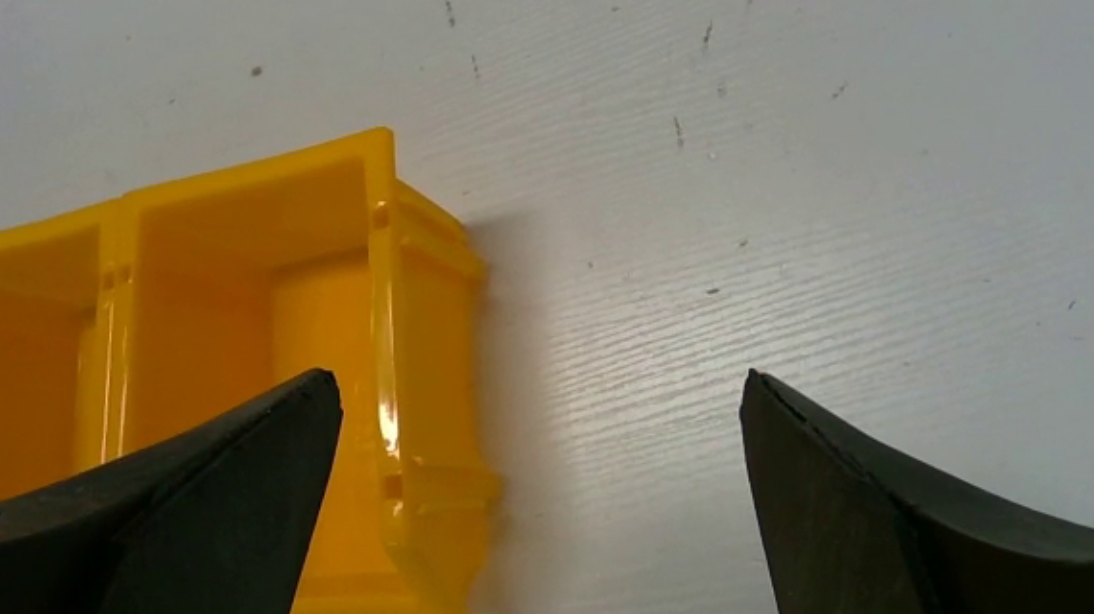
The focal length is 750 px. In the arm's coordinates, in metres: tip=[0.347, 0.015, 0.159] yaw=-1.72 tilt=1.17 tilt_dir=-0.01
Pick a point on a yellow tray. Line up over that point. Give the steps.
Yellow tray: pixel (133, 315)
Spot straight below the gripper: (678, 447)
Offset right in the image ≈ -0.188 m
Offset up in the image ≈ 0.046 m
Image right, in the arm's axes = (cos(yaw), sin(yaw)) = (cos(-1.72), sin(-1.72)) = (-0.149, -0.989)
Image up, in the arm's axes = (-sin(yaw), cos(yaw)) = (0.989, -0.149)
Move = offset right · image right + offset up · image up = -0.188 · (-0.149, -0.989) + 0.046 · (0.989, -0.149) = (0.074, 0.179) m
Goal = tip + move = (0.347, 0.015) + (0.074, 0.179) = (0.421, 0.194) m
Length of the move = √(0.074² + 0.179²) = 0.194 m
Lined up before moving (within 0.02 m)? 0.194 ≥ 0.02, so no
